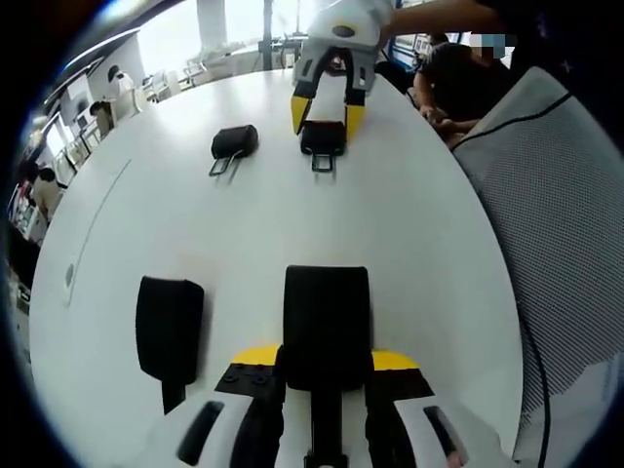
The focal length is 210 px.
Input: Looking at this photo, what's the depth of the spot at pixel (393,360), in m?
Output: 0.088m.
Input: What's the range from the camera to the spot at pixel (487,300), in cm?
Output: 13.8cm.
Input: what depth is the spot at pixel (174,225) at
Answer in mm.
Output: 162mm.
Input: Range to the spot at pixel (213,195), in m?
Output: 0.179m.
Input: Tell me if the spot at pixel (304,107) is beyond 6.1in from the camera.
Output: Yep.
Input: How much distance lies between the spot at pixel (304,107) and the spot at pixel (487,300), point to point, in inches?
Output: 10.8in.
